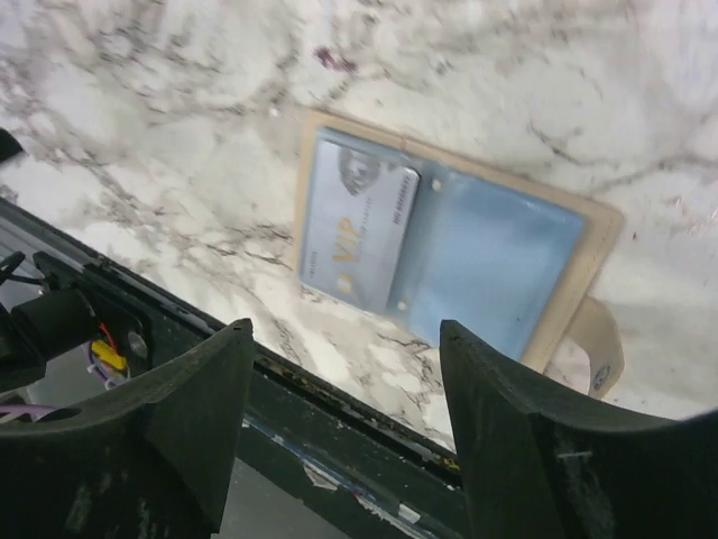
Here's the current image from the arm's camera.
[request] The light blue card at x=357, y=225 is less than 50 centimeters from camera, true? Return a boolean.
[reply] true
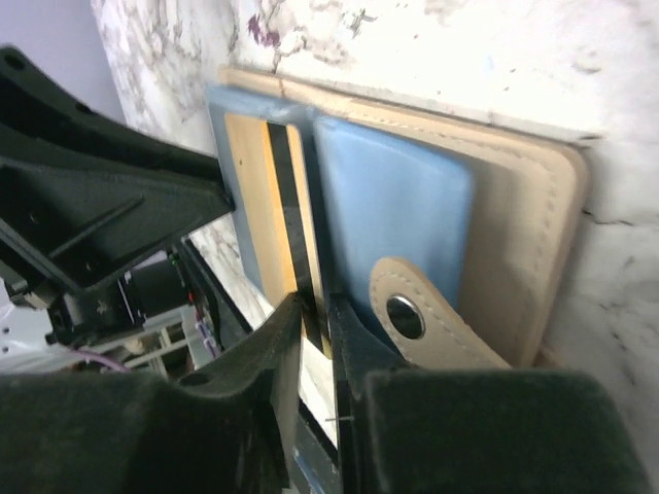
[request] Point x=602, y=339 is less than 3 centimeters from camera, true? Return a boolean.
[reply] false
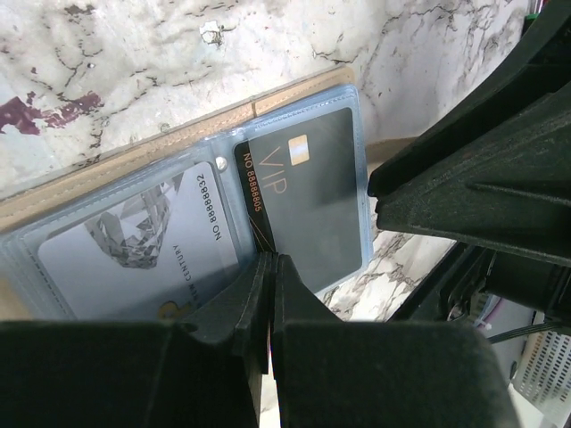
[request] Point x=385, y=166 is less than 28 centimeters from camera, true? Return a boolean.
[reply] true
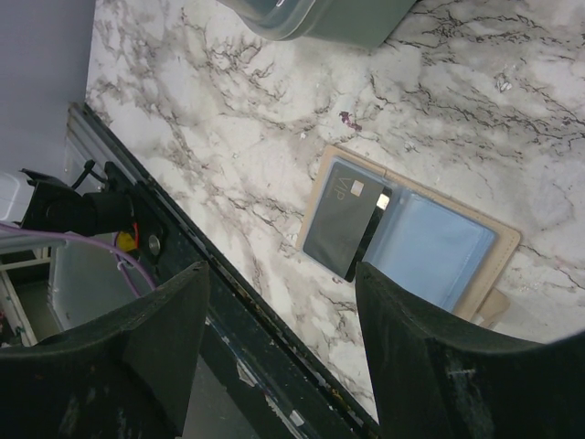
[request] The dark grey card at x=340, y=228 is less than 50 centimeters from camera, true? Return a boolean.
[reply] true
